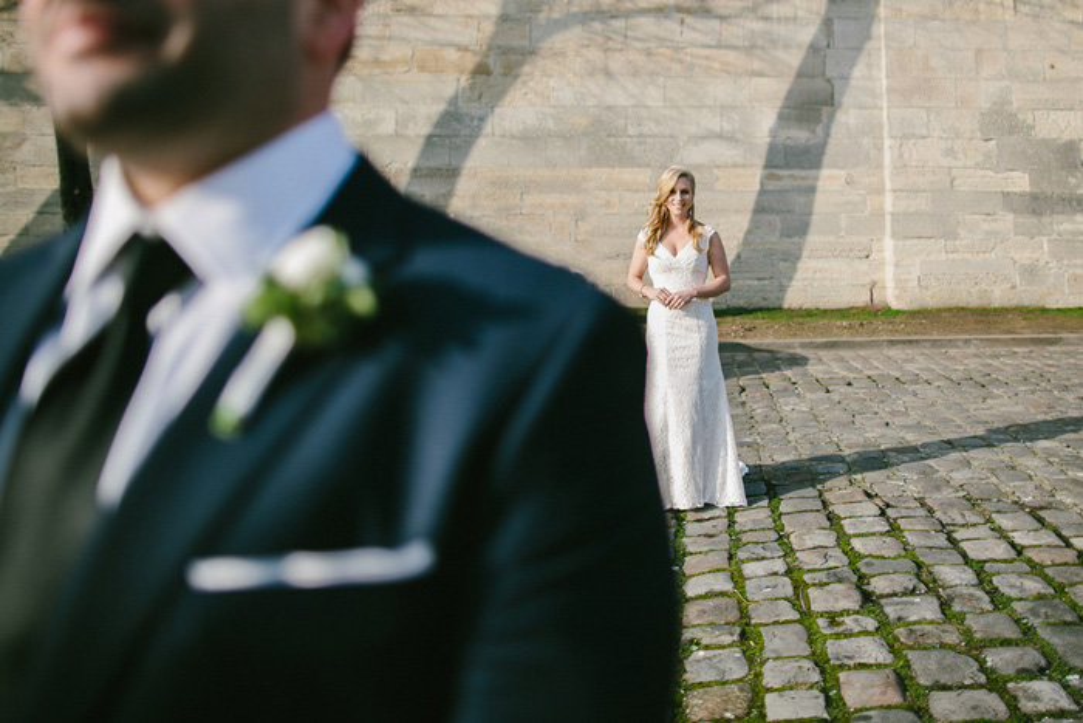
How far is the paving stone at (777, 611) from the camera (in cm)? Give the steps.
Endpoints: (750, 618), (798, 612)
Real size ≈ 21.7 cm
Apparent size = sqrt((798 - 750)^2 + (618 - 612)^2) = 48 px
Focal length ≈ 850 px
Depth = focal length * real size / apparent size = 850 * 21.7 / 48 = 384.3 cm
